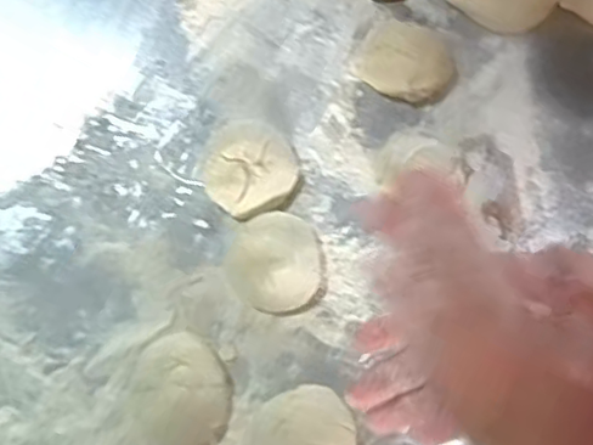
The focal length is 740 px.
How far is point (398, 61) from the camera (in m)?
0.530
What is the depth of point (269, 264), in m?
0.479
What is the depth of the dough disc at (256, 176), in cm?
52.0
